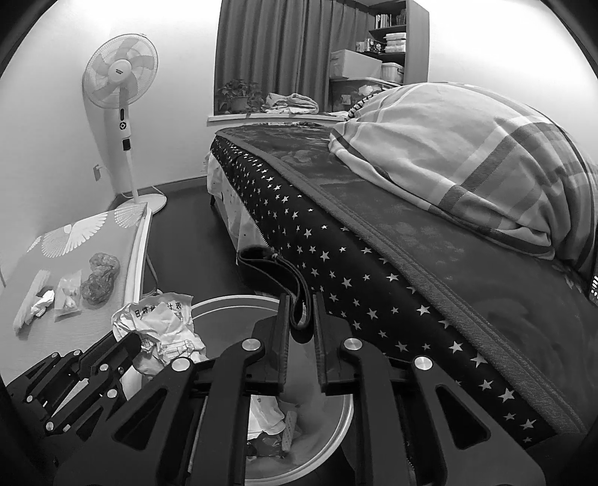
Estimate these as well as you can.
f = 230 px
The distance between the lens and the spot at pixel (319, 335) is 86 millimetres.
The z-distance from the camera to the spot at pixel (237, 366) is 65 millimetres.
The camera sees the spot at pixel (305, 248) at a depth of 274 millimetres.
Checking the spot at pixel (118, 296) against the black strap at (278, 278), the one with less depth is the black strap at (278, 278).
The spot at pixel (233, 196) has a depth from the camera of 562 millimetres.
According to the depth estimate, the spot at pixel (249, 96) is 1530 millimetres from the camera.
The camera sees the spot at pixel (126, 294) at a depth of 271 millimetres.
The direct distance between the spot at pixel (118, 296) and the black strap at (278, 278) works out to 297 millimetres.
